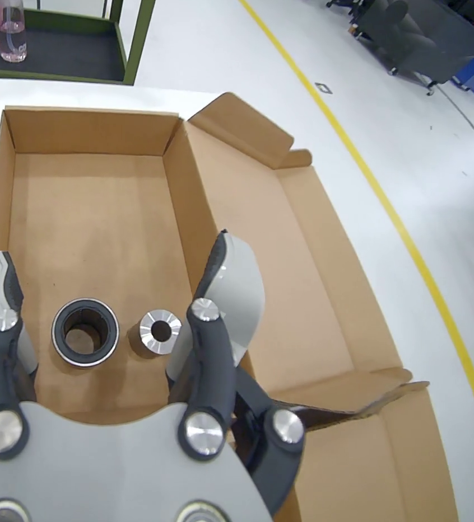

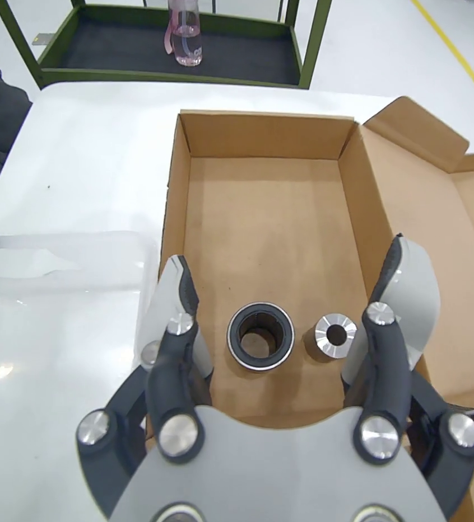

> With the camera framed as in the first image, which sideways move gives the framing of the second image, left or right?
left
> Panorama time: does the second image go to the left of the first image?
yes
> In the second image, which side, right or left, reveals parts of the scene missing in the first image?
left
